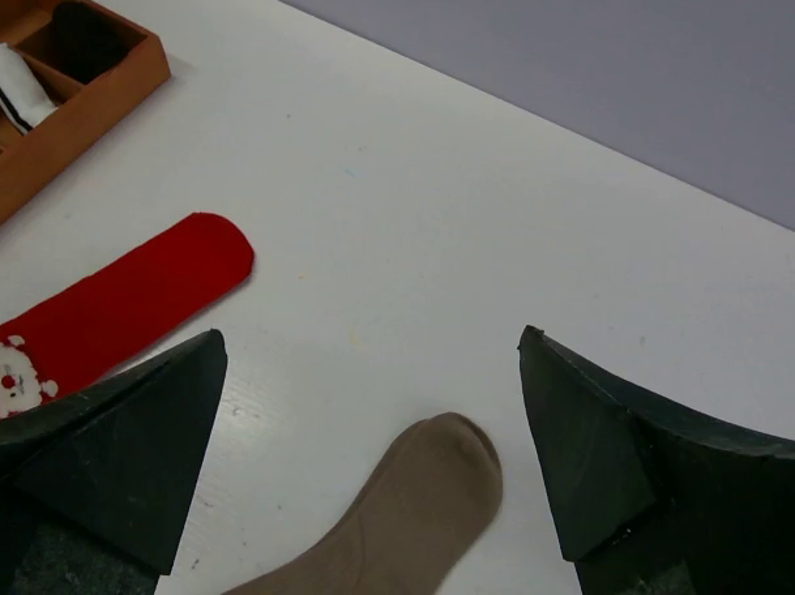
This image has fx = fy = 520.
Would a 7 cm advance of the TCP along its approach vector fall short of the bright red fabric sock at (51, 352)? Yes
my fingertips and the tan sock at (431, 496), less than 10 cm apart? No
Is the bright red fabric sock at (51, 352) positioned to the left or right of the gripper in this frame? Left
